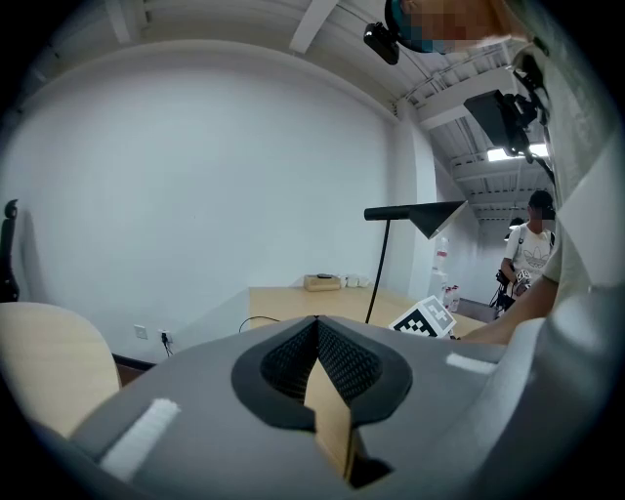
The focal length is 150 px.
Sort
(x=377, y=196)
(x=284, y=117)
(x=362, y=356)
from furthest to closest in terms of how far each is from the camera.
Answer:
(x=377, y=196), (x=284, y=117), (x=362, y=356)

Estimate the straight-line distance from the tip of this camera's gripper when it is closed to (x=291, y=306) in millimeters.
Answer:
630

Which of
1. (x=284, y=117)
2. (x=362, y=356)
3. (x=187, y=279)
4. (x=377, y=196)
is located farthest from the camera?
(x=377, y=196)

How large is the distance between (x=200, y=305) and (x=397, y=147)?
7.389 ft

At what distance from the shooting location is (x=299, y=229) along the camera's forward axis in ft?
3.172

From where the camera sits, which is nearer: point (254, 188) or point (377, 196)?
point (254, 188)

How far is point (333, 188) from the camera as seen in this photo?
1049 millimetres

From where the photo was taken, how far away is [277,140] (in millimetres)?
821

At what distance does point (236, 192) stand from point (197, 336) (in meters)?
0.934

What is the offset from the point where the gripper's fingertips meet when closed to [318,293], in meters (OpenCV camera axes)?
(0.026, 0.233, 0.796)

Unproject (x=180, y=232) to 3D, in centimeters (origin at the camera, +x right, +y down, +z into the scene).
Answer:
(-73.4, -8.5, 64.7)

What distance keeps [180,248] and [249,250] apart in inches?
15.85

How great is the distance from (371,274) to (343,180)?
2.858ft

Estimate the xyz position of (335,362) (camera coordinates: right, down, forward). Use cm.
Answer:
(1.4, 7.4, 8.1)

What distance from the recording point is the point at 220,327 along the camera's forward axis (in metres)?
0.780

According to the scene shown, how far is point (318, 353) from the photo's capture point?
0.097m

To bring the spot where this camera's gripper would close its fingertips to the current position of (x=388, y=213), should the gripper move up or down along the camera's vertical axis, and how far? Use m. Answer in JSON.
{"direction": "up", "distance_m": 0.167}

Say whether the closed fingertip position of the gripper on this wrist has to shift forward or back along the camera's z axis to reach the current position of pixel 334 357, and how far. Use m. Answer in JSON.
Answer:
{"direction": "back", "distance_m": 0.027}

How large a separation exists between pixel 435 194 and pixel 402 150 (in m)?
0.631

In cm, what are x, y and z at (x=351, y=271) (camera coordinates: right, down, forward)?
(31.3, 19.8, 119.7)

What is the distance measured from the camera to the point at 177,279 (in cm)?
65.6

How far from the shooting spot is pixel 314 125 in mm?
915

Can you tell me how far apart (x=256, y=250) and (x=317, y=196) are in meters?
0.550

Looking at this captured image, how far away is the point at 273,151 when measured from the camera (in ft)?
2.703

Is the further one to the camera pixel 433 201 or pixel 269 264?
pixel 433 201

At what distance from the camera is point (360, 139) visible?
1.119 meters

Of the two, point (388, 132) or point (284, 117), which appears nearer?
point (284, 117)
